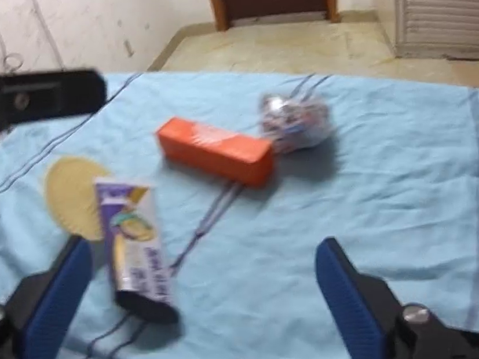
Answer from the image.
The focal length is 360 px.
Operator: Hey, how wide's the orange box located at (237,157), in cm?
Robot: ~3.1 centimetres.
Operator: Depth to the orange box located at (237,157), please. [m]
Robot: ~0.232 metres.
